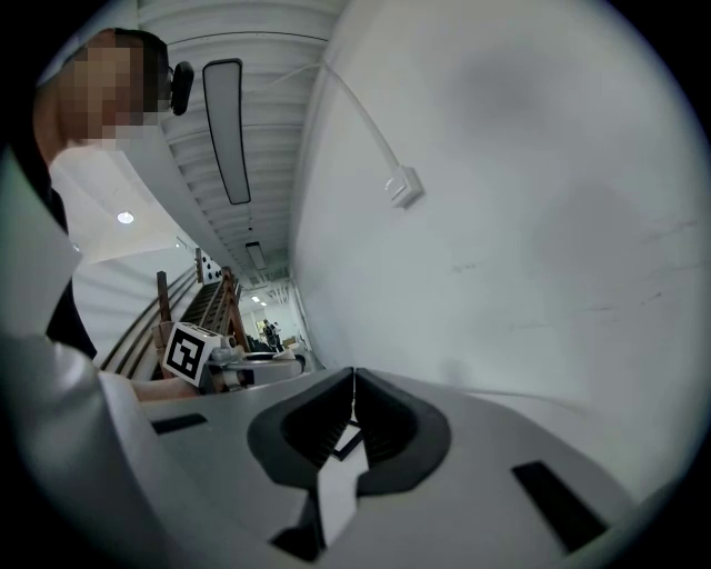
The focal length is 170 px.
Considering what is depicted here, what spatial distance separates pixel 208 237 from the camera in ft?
5.839

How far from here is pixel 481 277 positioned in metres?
0.317

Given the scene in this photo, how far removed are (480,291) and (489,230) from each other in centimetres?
13.4

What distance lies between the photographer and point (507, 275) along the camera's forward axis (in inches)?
10.46

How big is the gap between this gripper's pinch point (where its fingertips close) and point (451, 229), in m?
0.383

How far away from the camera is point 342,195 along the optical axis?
77.0cm

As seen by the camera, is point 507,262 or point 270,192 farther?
point 270,192

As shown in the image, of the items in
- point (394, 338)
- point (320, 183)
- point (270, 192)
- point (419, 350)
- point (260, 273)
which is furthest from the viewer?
point (260, 273)

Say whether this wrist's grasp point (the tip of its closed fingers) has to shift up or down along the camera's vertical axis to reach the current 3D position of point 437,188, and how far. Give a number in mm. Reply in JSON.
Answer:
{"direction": "up", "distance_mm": 284}

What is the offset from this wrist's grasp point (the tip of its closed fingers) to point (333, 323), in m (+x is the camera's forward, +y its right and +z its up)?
(1.364, -0.200, -0.313)

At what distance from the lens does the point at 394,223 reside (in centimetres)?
51.9

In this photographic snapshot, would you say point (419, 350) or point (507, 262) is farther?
point (419, 350)

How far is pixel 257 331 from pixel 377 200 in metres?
5.319

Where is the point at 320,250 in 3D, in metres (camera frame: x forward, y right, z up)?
(1.292, -0.288, 0.257)

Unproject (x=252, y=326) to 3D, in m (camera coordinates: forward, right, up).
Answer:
(4.539, -3.165, -1.307)

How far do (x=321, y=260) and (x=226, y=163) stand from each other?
1.018 m

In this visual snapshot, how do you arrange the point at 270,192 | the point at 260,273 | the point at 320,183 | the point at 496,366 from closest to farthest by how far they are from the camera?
1. the point at 496,366
2. the point at 320,183
3. the point at 270,192
4. the point at 260,273

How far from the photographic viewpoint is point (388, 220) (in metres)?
0.542

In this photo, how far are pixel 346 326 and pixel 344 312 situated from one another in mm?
112

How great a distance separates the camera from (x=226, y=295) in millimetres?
2281

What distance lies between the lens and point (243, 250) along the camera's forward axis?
2.719 metres

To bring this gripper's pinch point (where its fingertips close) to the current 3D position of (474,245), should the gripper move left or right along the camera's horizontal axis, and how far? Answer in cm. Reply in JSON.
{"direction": "right", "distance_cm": 26.1}

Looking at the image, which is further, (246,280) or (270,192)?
(246,280)

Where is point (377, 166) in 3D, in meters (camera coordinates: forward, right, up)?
(0.507, 0.069, 0.403)

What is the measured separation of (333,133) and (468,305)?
961 mm

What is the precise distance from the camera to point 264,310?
190.80 inches

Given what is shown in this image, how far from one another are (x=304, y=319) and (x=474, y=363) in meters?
3.270
